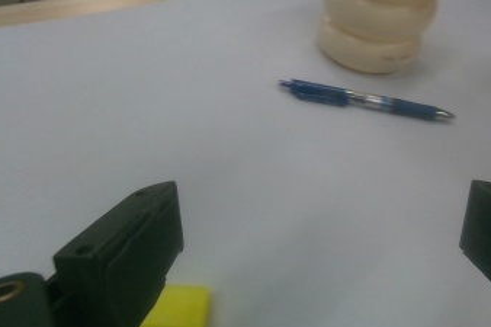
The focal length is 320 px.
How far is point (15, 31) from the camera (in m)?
0.281
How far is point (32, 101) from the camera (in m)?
0.226
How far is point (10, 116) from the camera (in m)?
0.214
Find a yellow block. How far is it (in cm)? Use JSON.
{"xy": [173, 323], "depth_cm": 13.2}
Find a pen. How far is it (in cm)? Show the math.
Location: (363, 101)
Edges: (281, 86), (454, 119)
Span in the image = √((454 − 281)² + (119 − 86)²) = 176 px
True span ≈ 14.7 cm
Distance = focal length × true span ÷ span in the image = 320 × 14.7 ÷ 176 = 26.7 cm
